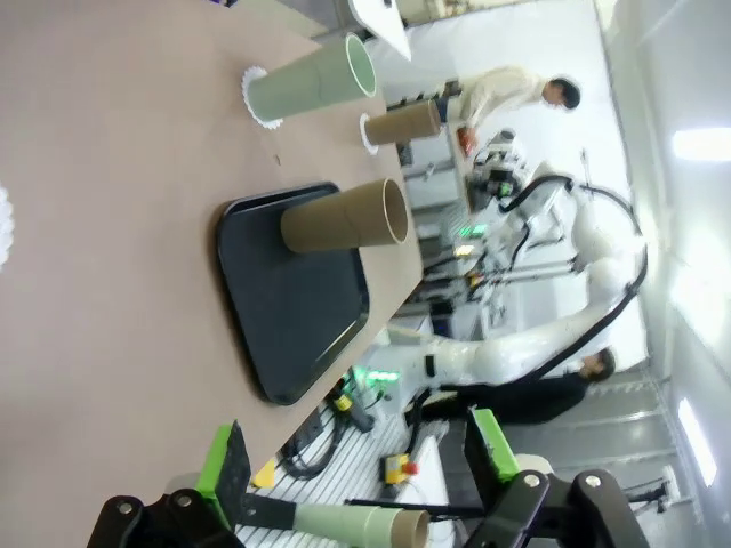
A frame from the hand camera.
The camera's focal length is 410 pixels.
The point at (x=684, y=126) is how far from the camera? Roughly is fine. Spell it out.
two hundred forty-one centimetres

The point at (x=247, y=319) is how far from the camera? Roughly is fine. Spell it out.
forty-seven centimetres

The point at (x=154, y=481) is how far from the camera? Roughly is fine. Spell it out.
thirty-two centimetres

